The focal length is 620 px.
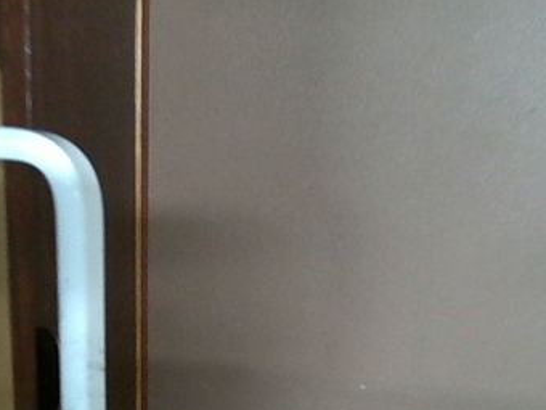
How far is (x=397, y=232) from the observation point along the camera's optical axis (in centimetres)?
28.9

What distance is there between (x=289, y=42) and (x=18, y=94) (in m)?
0.139

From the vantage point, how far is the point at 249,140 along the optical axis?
0.966ft

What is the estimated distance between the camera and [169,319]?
1.002 feet

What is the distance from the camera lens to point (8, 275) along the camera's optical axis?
6.62 inches

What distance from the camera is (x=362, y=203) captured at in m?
0.290

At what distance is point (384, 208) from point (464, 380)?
0.292ft

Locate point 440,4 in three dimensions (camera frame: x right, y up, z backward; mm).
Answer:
(71, 84, -280)

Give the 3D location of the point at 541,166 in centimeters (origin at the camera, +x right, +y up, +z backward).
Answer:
(11.5, 1.6, -27.9)

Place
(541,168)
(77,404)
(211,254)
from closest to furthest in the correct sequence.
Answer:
(77,404) → (541,168) → (211,254)

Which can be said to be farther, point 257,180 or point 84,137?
point 257,180

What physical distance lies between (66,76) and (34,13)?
28 mm

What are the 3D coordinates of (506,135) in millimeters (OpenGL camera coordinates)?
(100, 29, -280)

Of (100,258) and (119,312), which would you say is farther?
(119,312)

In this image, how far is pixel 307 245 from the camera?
0.965ft

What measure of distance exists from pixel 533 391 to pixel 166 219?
0.623ft

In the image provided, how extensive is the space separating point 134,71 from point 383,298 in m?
0.155

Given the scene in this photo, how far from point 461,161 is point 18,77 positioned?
0.614ft

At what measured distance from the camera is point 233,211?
0.297 metres

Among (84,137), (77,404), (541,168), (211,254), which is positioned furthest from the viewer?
(211,254)

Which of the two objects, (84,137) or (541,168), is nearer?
(84,137)

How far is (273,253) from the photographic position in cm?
29.6

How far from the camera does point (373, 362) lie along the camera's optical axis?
0.294 metres
